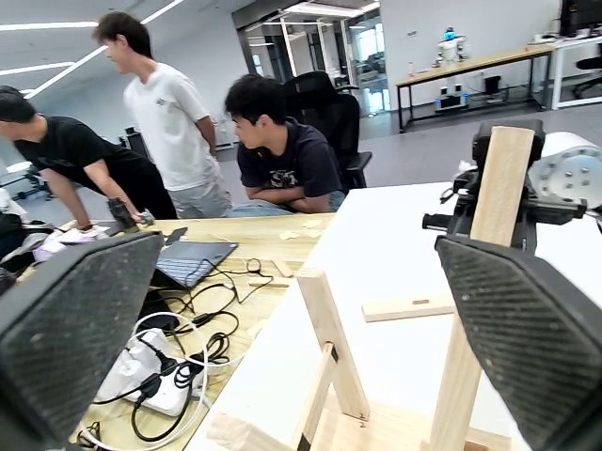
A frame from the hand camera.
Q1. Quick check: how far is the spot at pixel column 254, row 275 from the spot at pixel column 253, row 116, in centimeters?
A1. Close to 65.7 cm.

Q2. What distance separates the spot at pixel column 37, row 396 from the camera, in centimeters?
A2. That's 4.9 cm.

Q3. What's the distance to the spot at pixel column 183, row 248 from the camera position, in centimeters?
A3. I'd estimate 116.8 cm.

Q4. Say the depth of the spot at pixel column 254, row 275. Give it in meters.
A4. The camera is 0.855 m from the spot at pixel column 254, row 275.

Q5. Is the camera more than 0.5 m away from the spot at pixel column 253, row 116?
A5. Yes.

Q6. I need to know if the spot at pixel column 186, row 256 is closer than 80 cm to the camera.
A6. No.

